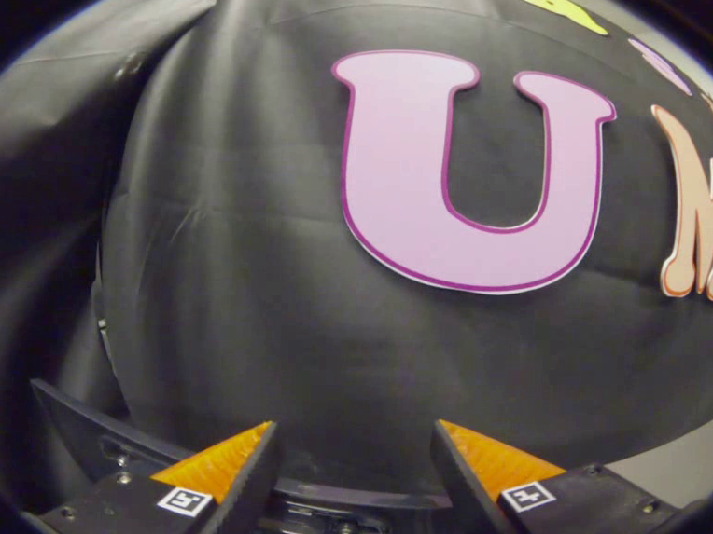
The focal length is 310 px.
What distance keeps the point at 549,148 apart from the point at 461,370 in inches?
11.05

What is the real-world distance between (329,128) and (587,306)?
343 mm

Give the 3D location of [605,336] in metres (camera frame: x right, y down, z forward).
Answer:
(0.284, 0.081, 0.255)

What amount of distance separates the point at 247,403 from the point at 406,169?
1.110ft

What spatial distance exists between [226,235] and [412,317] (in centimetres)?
21.5

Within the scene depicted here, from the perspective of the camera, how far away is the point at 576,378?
26.6 cm

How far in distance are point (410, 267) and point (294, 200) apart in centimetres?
13.6

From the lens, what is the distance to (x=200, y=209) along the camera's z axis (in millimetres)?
297

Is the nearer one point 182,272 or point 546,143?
point 546,143

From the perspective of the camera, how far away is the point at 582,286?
0.256 m

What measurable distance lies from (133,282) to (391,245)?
28.5 centimetres

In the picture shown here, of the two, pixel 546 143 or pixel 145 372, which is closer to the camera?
pixel 546 143

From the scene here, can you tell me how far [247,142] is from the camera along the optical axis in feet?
0.960

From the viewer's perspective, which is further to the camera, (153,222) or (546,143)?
(153,222)

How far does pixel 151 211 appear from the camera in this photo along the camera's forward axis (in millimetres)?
280

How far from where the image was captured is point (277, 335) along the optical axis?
30.6 cm

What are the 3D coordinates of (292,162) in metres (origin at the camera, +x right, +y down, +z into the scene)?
(-0.065, -0.124, 0.292)

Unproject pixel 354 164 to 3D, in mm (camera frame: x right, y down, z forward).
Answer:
(-3, -115, 283)

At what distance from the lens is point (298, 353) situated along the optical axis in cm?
30.5

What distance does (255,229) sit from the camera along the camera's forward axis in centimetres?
30.1

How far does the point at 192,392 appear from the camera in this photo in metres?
0.308
